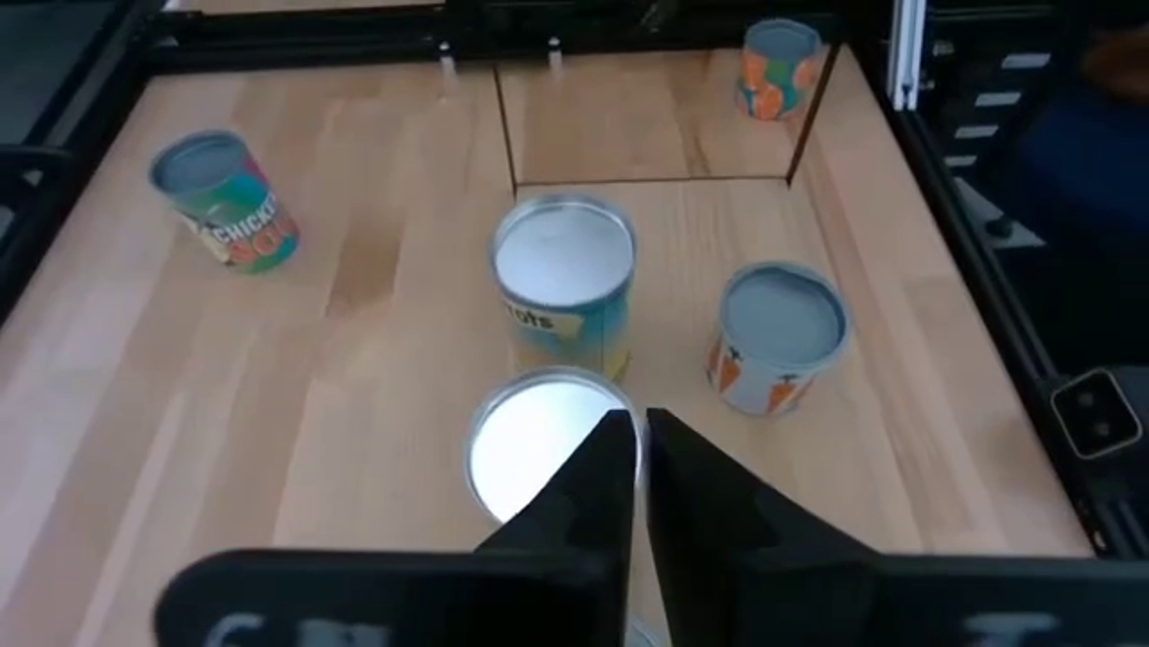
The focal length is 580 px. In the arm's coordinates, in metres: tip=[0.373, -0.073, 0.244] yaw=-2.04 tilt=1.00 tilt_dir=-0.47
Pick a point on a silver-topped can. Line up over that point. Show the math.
Silver-topped can: at (783, 320)
Where the gripper would land: below the picture
Offset right in the picture: about 0.094 m
Offset up in the picture: about 0.134 m
Picture right, in the arm's axes = (cos(yaw), sin(yaw)) = (cos(-2.04), sin(-2.04)) = (-0.452, -0.892)
Picture up, in the arm's axes = (-sin(yaw), cos(yaw)) = (0.892, -0.452)
Move = offset right * picture right + offset up * picture up = 0.094 * (-0.452, -0.892) + 0.134 * (0.892, -0.452) = (0.077, -0.144) m
Target = tip + move = (0.373, -0.073) + (0.077, -0.144) = (0.450, -0.217) m
Distance to move = sqrt(0.077^2 + (-0.144)^2) = 0.163 m
Lined up already (within 0.02 m)? 0.163 >= 0.02, so no
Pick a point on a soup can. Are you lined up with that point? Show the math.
Soup can: at (205, 173)
Where the gripper would land: below the picture
Offset right in the picture: about -0.272 m
Offset up in the picture: about 0.277 m
Picture right, in the arm's axes = (cos(yaw), sin(yaw)) = (cos(-2.04), sin(-2.04)) = (-0.452, -0.892)
Picture up, in the arm's axes = (-sin(yaw), cos(yaw)) = (0.892, -0.452)
Move = offset right * picture right + offset up * picture up = -0.272 * (-0.452, -0.892) + 0.277 * (0.892, -0.452) = (0.370, 0.117) m
Target = tip + move = (0.373, -0.073) + (0.370, 0.117) = (0.743, 0.044) m
Distance to move = sqrt(0.370^2 + 0.117^2) = 0.388 m
Lined up (within 0.02 m)? 0.388 >= 0.02, so no
